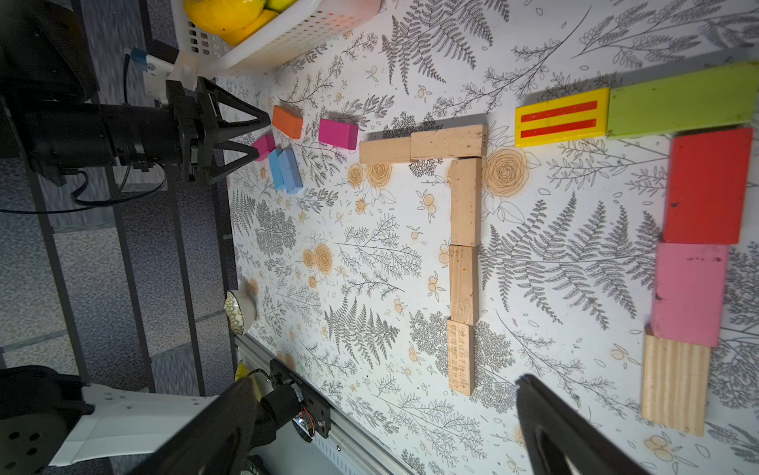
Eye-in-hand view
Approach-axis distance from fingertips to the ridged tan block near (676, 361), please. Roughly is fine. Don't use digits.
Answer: Sixty-four millimetres.
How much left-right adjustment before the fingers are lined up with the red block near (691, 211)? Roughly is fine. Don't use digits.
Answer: One hundred eighty-seven millimetres right.
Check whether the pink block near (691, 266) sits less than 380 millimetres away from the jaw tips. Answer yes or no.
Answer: Yes.
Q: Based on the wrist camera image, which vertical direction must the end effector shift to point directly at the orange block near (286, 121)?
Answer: Up.
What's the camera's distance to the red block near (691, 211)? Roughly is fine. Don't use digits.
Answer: One hundred sixty-two millimetres.
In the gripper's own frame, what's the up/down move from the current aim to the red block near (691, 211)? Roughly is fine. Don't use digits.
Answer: Thirty millimetres up.
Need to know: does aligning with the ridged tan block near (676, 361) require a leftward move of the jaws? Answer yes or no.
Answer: No.
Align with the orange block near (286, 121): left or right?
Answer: Left.
